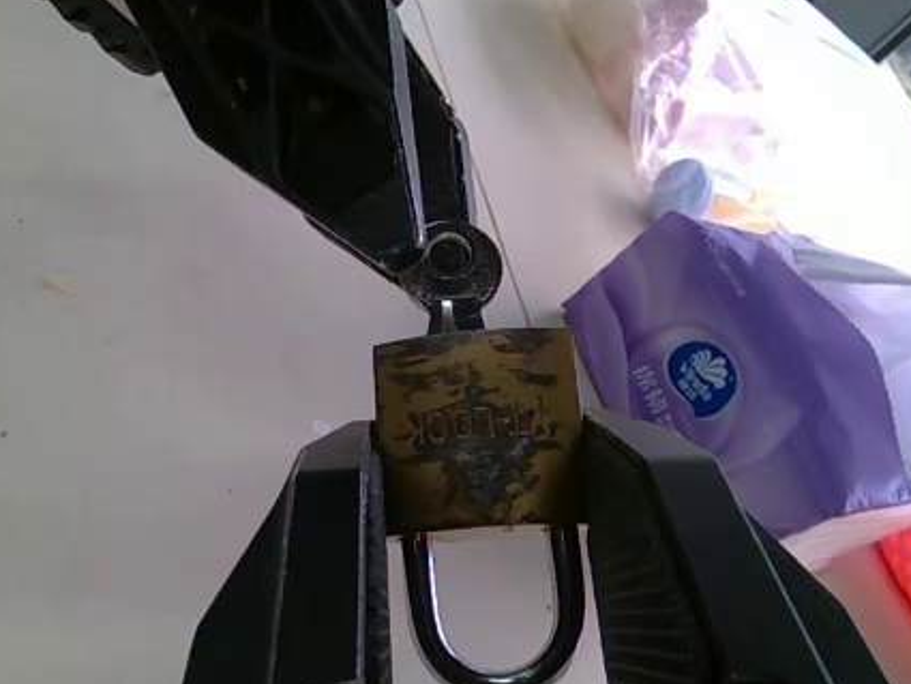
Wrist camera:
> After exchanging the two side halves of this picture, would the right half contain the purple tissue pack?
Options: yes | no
no
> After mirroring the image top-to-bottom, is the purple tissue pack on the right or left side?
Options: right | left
right
